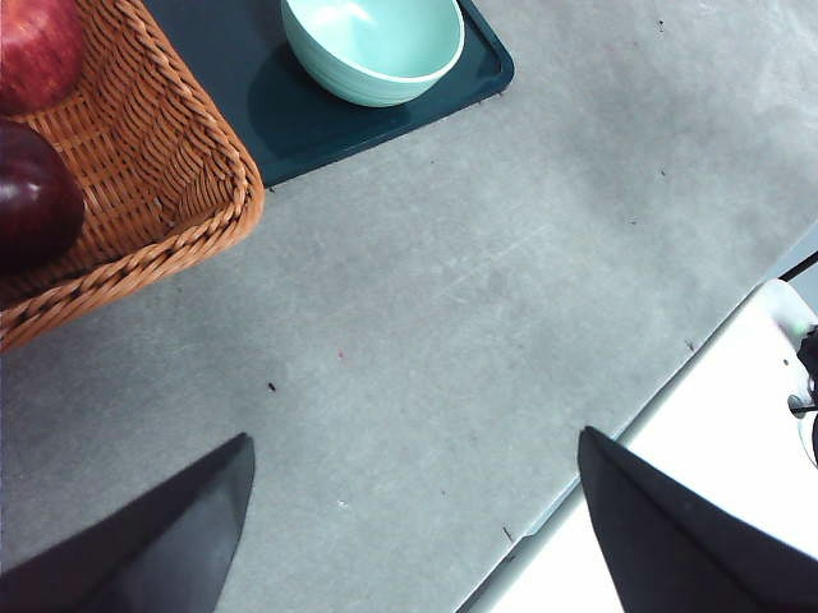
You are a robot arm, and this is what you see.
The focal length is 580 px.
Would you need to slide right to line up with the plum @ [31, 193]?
no
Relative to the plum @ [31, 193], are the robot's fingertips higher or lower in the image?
lower
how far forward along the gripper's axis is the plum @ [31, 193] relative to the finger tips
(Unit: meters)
0.133 m
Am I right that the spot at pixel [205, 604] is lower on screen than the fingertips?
yes
